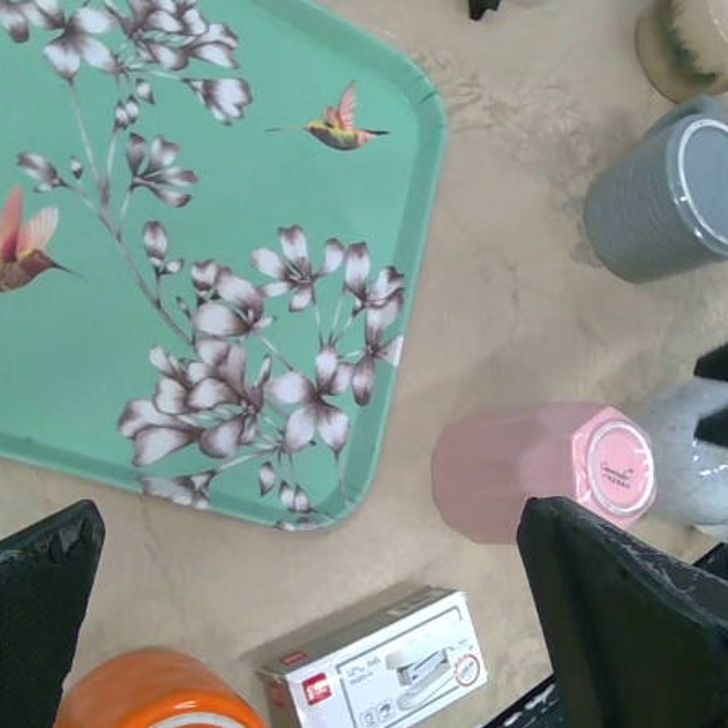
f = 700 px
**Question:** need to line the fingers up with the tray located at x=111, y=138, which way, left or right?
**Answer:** Left.

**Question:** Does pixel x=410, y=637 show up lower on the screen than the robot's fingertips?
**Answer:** Yes.

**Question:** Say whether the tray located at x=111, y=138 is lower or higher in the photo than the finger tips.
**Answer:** The tray located at x=111, y=138 is higher in the photo.

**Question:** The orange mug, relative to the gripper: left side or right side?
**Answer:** For the orange mug, it's left.

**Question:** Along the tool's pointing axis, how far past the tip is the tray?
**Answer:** 26.3cm forward.

